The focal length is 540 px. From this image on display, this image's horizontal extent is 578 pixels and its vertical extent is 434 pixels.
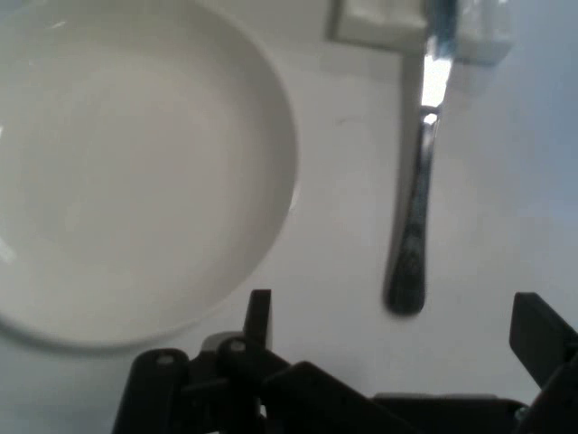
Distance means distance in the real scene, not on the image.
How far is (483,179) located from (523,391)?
12.1 centimetres

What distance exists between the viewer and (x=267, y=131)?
297 millimetres

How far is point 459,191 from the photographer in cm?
32.3

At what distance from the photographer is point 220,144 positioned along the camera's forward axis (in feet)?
0.993

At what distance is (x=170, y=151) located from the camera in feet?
0.982

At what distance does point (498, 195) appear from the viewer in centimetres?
32.6

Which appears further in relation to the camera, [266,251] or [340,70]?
[340,70]

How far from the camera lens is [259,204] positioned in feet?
0.941

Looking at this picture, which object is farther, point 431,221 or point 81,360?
point 431,221

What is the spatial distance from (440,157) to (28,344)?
24.6cm

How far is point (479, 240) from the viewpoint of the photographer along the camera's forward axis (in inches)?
12.52

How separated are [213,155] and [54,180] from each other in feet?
0.271

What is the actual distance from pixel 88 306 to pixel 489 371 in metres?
0.213

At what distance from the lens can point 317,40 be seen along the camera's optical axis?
0.333 m

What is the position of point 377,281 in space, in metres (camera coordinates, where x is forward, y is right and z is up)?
(0.305, 0.049, -0.037)

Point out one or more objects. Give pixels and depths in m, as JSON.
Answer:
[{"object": "knife", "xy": [414, 226], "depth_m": 0.309}, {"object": "plate", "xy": [126, 172], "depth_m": 0.293}]

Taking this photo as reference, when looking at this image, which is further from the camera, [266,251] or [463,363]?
[463,363]

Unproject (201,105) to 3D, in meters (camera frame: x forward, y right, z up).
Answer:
(0.307, -0.049, 0.062)
